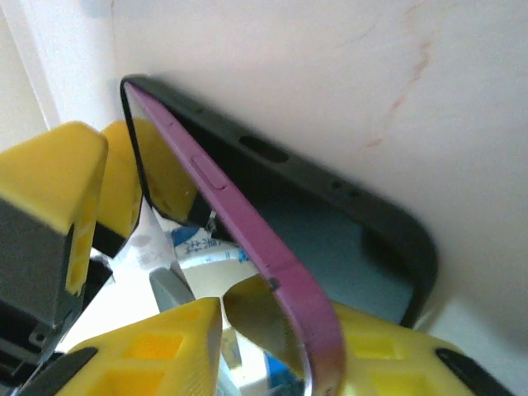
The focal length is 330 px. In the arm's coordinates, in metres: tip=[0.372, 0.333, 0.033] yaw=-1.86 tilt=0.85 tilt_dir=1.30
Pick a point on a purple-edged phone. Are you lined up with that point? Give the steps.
Purple-edged phone: at (199, 172)
Where the gripper would land if lowered vertically: (267, 313)
Error right in the picture ≈ -0.022 m
Error up in the picture ≈ 0.038 m
Picture right, in the arm's axes = (cos(yaw), sin(yaw)) = (cos(-1.86), sin(-1.86)) = (-0.285, -0.958)
Picture up, in the arm's axes = (-sin(yaw), cos(yaw)) = (0.958, -0.285)
Move = error right × picture right + error up × picture up = -0.022 × (-0.285, -0.958) + 0.038 × (0.958, -0.285) = (0.043, 0.010) m
Target = tip + move = (0.372, 0.333) + (0.043, 0.010) = (0.415, 0.343) m
Length of the move = √(0.043² + 0.010²) = 0.044 m
Lined up (within 0.02 m)? 0.044 ≥ 0.02, so no
